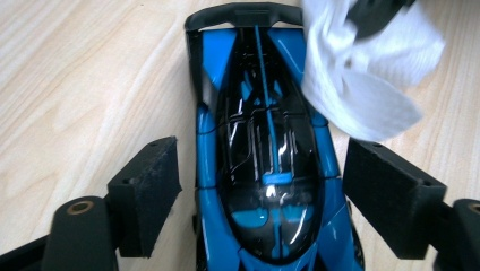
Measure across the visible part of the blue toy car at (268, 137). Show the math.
True span ≈ 5.4 cm
Endpoints: (197, 141), (330, 135)
Apparent span = √((330 - 197)² + (141 - 135)²) = 133 px
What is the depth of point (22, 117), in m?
0.130
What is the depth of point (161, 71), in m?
0.144
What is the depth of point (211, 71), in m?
0.104
